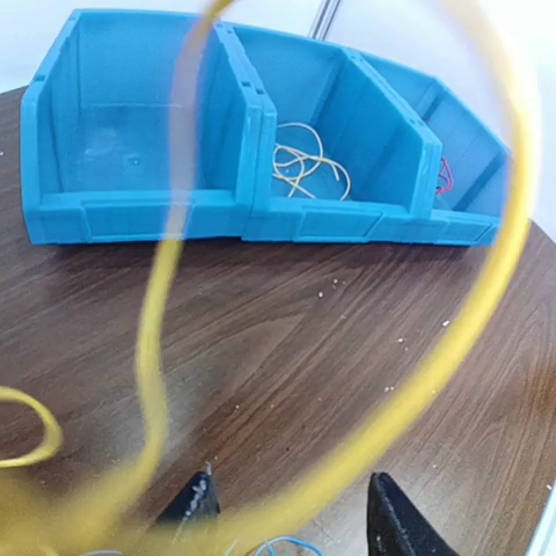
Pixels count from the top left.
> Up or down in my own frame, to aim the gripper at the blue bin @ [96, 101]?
Up
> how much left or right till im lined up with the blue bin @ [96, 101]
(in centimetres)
Left: 21.4 cm
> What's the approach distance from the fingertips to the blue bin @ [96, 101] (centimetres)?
Approximately 34.6 cm
